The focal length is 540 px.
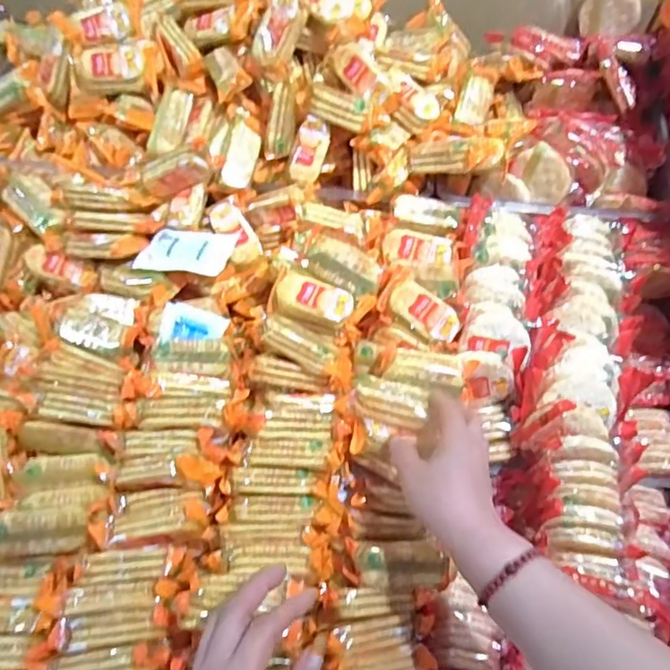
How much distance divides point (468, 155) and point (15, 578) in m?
0.562

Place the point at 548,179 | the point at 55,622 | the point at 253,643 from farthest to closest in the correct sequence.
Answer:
the point at 548,179, the point at 55,622, the point at 253,643

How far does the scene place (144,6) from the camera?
2.205 feet

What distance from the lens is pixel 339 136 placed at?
2.118 feet

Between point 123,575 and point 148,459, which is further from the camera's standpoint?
point 148,459

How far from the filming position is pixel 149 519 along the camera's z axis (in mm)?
439

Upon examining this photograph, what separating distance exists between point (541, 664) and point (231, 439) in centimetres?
30.6

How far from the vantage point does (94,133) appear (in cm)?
64.6

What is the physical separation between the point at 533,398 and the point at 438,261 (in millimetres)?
172

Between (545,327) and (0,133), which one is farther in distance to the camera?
(0,133)

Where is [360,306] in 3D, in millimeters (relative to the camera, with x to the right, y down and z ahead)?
(26, -26, 533)

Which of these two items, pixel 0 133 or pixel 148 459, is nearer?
pixel 148 459

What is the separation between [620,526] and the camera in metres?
0.448

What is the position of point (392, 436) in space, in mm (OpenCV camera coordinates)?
(52, 91, 476)

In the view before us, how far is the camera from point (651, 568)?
47.8 centimetres

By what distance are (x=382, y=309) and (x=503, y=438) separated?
17.6 centimetres

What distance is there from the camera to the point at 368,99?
62.3 centimetres

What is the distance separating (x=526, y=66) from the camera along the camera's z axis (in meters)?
0.677

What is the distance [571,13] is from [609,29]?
0.172 ft

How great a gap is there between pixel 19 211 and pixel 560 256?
57.0 cm

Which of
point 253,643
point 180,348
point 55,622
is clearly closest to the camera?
point 253,643

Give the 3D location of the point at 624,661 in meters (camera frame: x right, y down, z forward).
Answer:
(0.158, 0.178, 0.278)

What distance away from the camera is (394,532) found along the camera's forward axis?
18.47 inches
